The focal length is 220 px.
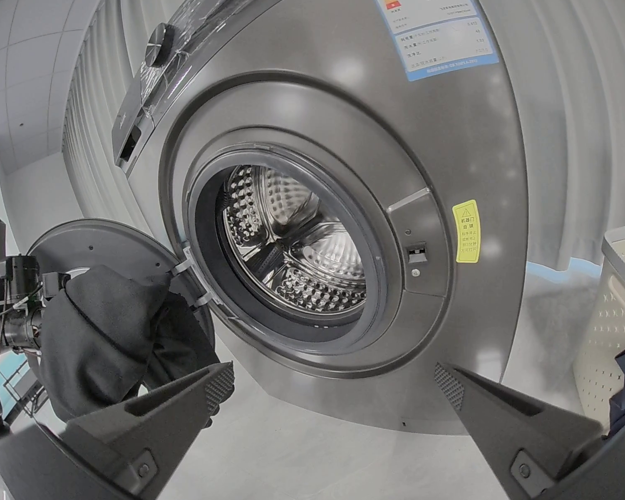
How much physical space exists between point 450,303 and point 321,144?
19.8cm

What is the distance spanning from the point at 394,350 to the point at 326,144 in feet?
0.865

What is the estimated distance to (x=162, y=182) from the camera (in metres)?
0.316

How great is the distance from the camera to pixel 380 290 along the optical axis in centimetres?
22.2

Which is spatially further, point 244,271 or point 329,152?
point 244,271

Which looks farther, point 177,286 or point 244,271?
point 244,271

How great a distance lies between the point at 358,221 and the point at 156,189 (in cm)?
35.3

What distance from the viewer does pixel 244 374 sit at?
75.3 cm

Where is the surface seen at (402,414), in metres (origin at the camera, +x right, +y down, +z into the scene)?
(0.169, 0.320, 0.332)

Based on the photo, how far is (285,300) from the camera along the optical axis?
45.2cm

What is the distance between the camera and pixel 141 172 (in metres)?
0.328

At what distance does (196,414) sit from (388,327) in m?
0.234

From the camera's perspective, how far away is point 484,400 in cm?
5.1

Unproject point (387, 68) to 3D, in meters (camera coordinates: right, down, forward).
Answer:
(0.051, -0.132, 0.122)

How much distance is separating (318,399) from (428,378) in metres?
0.303

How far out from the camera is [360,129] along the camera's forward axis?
0.523ft

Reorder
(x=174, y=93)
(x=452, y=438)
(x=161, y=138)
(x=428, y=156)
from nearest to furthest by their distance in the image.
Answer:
(x=428, y=156) → (x=174, y=93) → (x=161, y=138) → (x=452, y=438)

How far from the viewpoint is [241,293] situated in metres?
0.422

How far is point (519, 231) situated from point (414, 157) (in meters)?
0.106

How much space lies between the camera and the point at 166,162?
287 mm

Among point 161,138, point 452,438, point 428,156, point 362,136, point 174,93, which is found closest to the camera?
point 428,156

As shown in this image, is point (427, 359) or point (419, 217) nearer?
point (419, 217)

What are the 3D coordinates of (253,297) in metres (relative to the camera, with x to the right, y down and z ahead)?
(-0.122, 0.097, 0.435)
